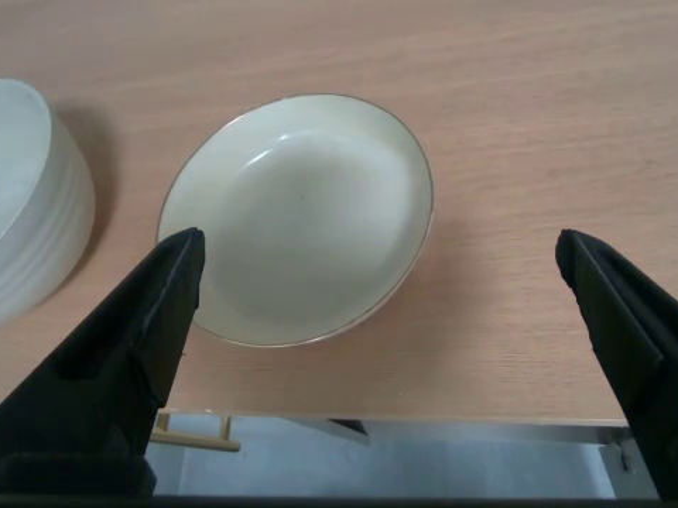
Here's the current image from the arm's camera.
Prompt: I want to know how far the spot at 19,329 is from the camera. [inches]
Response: 10.8 in

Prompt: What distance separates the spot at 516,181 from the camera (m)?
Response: 0.228 m

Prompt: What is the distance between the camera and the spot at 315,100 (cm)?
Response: 25.7 cm

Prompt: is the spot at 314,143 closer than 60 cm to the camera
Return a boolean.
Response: true

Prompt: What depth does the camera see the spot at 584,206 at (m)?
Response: 0.211 m

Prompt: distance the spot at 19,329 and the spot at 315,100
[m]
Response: 0.219 m

